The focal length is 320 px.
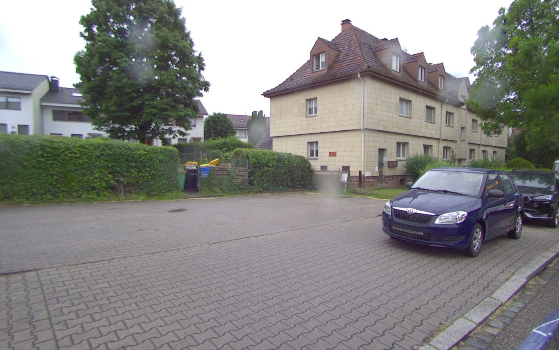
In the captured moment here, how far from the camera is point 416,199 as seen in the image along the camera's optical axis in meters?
5.53

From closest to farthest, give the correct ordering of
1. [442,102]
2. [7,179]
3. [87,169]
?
[7,179], [87,169], [442,102]

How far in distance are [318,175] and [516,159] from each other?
2147 cm

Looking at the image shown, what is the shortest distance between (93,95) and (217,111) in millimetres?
27383

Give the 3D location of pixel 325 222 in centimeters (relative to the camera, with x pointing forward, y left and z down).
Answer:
(762, -112, 110)

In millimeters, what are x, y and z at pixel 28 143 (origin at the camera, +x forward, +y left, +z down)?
(10025, 7750, -937)

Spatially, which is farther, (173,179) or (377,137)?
(377,137)

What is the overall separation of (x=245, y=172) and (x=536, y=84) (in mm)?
12593

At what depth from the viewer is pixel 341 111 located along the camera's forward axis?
18328mm

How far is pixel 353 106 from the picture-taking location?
1770 centimetres

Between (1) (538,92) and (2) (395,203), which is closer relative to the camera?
(2) (395,203)

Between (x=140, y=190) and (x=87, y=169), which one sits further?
(x=140, y=190)

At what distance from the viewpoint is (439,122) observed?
23208 millimetres

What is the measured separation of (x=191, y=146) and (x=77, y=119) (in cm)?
1709

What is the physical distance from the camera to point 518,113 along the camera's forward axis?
12621 millimetres

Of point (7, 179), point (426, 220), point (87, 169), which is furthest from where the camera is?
point (87, 169)

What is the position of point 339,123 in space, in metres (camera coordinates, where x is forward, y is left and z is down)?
(18.47, -3.49, -2.86)

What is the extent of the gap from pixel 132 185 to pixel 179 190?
1.74 meters

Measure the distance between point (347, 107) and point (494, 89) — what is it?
23.0 feet

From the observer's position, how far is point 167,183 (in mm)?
12760

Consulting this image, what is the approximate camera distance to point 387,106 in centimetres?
1836

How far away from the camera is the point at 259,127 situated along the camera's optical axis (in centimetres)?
3821

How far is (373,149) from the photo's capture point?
17.8 m
